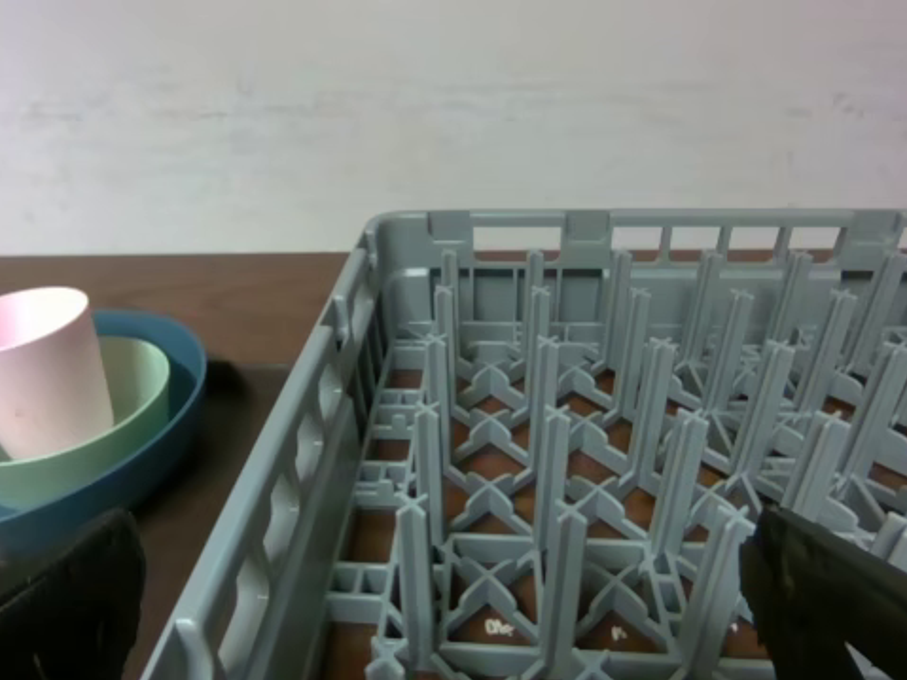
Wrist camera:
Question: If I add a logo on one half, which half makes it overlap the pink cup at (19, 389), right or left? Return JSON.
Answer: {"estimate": "left"}

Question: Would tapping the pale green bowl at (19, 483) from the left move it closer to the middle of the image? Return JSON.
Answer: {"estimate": "yes"}

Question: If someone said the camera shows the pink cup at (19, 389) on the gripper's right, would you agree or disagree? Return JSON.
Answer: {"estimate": "disagree"}

